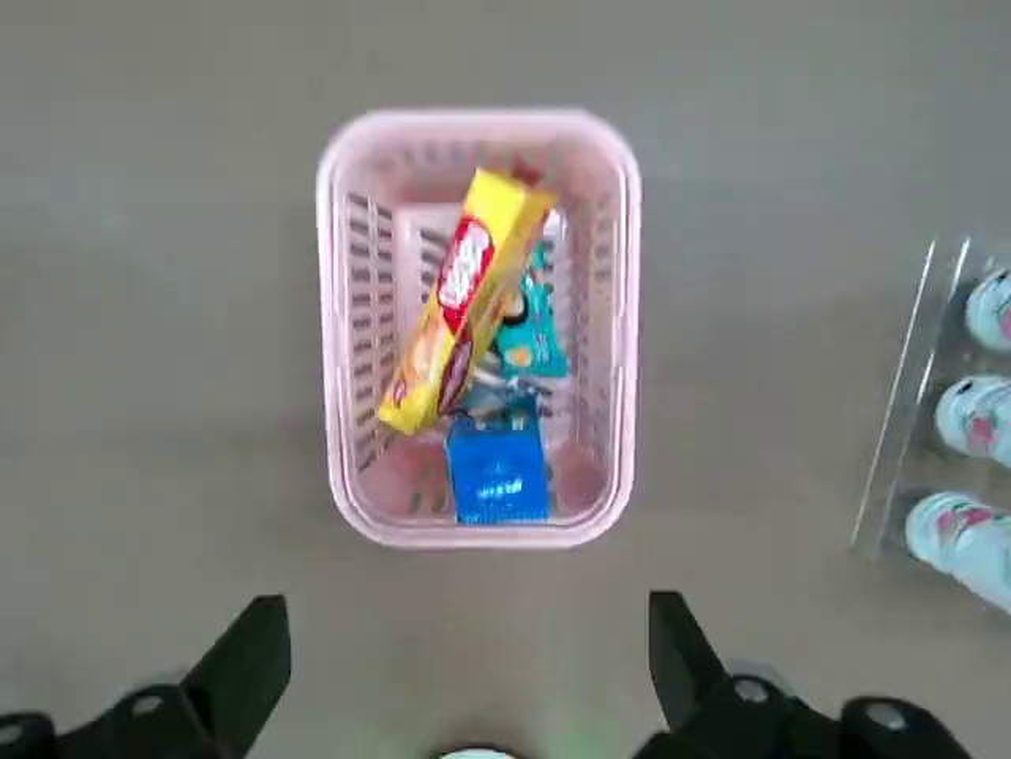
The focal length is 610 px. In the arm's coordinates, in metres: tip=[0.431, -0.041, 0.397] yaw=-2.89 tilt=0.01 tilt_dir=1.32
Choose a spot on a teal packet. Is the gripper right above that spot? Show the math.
Teal packet: at (528, 348)
Going straight down, the gripper lands at: (502, 388)
Gap right in the picture ≈ 0.022 m
Gap up in the picture ≈ 0.038 m
Picture right, in the arm's axes = (cos(yaw), sin(yaw)) = (cos(-2.89), sin(-2.89)) = (-0.969, -0.249)
Picture up, in the arm's axes = (-sin(yaw), cos(yaw)) = (0.249, -0.969)
Move = gap right × picture right + gap up × picture up = 0.022 × (-0.969, -0.249) + 0.038 × (0.249, -0.969) = (-0.012, -0.042) m
Target = tip + move = (0.431, -0.041) + (-0.012, -0.042) = (0.419, -0.083) m
Length of the move = √((-0.012)² + (-0.042)²) = 0.044 m
Lined up (within 0.02 m)? 0.044 ≥ 0.02, so no
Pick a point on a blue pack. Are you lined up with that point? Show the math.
Blue pack: at (496, 451)
Going straight down, the gripper lands at: (502, 388)
Gap right in the picture ≈ 0.000 m
Gap up in the picture ≈ -0.015 m
Picture right, in the arm's axes = (cos(yaw), sin(yaw)) = (cos(-2.89), sin(-2.89)) = (-0.969, -0.249)
Picture up, in the arm's axes = (-sin(yaw), cos(yaw)) = (0.249, -0.969)
Move = gap right × picture right + gap up × picture up = 0.000 × (-0.969, -0.249) + (-0.015) × (0.249, -0.969) = (-0.004, 0.015) m
Target = tip + move = (0.431, -0.041) + (-0.004, 0.015) = (0.427, -0.026) m
Length of the move = √((-0.004)² + 0.015²) = 0.016 m
Lined up (within 0.02 m)? 0.016 < 0.02, so yes
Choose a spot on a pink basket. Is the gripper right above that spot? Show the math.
Pink basket: at (398, 166)
Going straight down, the gripper lands at: (502, 388)
Gap right in the picture ≈ -0.071 m
Gap up in the picture ≈ 0.171 m
Picture right, in the arm's axes = (cos(yaw), sin(yaw)) = (cos(-2.89), sin(-2.89)) = (-0.969, -0.249)
Picture up, in the arm's axes = (-sin(yaw), cos(yaw)) = (0.249, -0.969)
Move = gap right × picture right + gap up × picture up = -0.071 × (-0.969, -0.249) + 0.171 × (0.249, -0.969) = (0.111, -0.148) m
Target = tip + move = (0.431, -0.041) + (0.111, -0.148) = (0.542, -0.189) m
Length of the move = √(0.111² + (-0.148)²) = 0.185 m
Lined up (within 0.02 m)? 0.185 ≥ 0.02, so no
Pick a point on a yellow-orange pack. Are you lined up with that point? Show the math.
Yellow-orange pack: at (503, 214)
Going straight down, the gripper lands at: (502, 388)
Gap right in the picture ≈ 0.004 m
Gap up in the picture ≈ 0.131 m
Picture right, in the arm's axes = (cos(yaw), sin(yaw)) = (cos(-2.89), sin(-2.89)) = (-0.969, -0.249)
Picture up, in the arm's axes = (-sin(yaw), cos(yaw)) = (0.249, -0.969)
Move = gap right × picture right + gap up × picture up = 0.004 × (-0.969, -0.249) + 0.131 × (0.249, -0.969) = (0.029, -0.128) m
Target = tip + move = (0.431, -0.041) + (0.029, -0.128) = (0.460, -0.169) m
Length of the move = √(0.029² + (-0.128)²) = 0.131 m
Lined up (within 0.02 m)? 0.131 ≥ 0.02, so no
